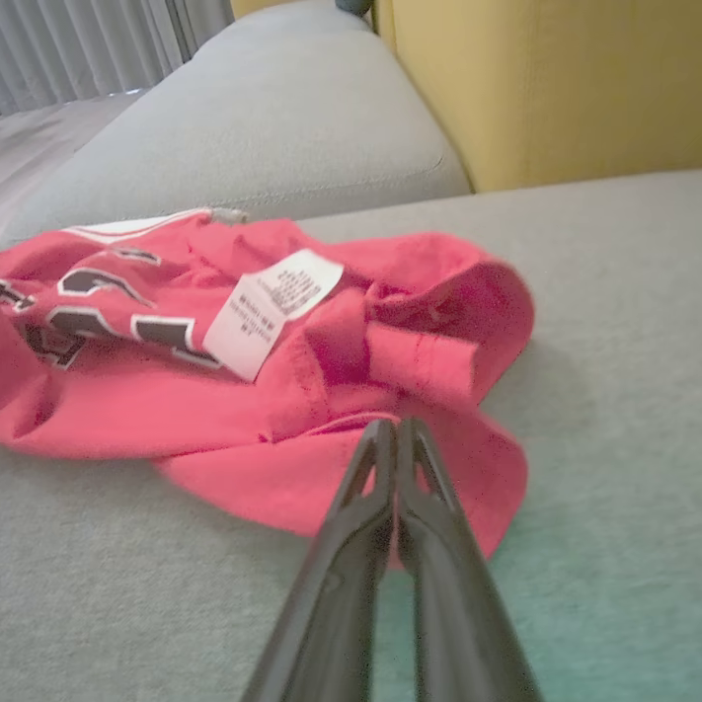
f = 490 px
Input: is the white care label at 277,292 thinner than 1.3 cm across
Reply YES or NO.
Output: NO
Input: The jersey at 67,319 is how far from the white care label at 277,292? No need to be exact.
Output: 10 cm
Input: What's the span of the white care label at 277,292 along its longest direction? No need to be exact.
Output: 5 cm
